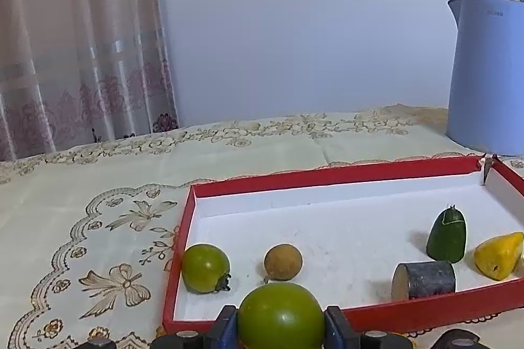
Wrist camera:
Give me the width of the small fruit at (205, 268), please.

3.5 cm

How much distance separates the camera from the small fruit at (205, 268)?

27.4 cm

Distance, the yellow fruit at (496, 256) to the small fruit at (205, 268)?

21.3 cm

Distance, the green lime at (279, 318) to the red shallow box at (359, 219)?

24.2 cm

